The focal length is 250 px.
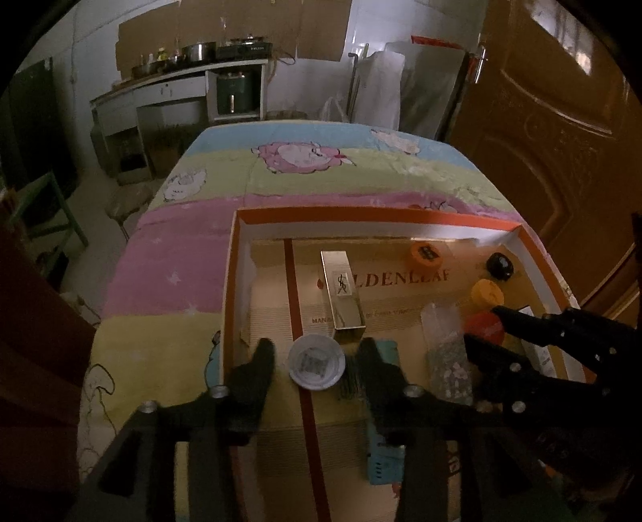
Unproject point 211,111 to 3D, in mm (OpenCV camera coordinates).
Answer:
(-652, -1028, 1134)

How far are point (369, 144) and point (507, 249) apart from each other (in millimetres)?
259

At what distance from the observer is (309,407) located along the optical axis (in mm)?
120

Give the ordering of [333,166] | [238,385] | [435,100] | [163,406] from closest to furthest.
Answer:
[238,385], [163,406], [333,166], [435,100]

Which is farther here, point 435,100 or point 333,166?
point 435,100

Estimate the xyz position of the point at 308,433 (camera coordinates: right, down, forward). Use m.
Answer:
(-0.005, 0.080, 0.112)

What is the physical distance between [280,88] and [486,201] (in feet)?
5.72

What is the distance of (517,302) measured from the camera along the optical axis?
0.586ft

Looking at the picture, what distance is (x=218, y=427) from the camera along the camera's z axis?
6.0 cm

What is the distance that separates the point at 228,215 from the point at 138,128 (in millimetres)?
1641

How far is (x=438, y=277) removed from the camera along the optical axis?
18.5cm

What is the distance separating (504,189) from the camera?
1.913 ft

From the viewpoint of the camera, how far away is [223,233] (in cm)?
19.4

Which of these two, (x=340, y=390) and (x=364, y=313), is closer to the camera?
(x=340, y=390)

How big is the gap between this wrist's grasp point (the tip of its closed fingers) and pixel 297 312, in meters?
0.03

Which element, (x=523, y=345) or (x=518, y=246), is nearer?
(x=523, y=345)

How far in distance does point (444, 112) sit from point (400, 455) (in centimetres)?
126.6

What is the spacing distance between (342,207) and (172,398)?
0.17 metres

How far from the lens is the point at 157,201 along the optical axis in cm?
21.7

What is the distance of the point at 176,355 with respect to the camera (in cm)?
12.8

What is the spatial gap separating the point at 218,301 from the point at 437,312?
140 millimetres

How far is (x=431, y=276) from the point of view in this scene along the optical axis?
0.18m

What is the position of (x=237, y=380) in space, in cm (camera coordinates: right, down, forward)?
(-3.1, 3.8, 8.4)

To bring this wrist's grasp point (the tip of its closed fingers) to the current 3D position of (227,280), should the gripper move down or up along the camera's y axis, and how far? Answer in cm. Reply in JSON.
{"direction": "up", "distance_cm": 3.5}

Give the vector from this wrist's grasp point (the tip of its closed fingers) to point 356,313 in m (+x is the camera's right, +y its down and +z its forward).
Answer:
(0.021, -0.016, 0.005)

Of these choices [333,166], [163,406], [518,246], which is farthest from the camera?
[333,166]

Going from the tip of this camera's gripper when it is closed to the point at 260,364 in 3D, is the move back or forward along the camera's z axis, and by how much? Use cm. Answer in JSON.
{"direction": "back", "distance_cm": 3.7}
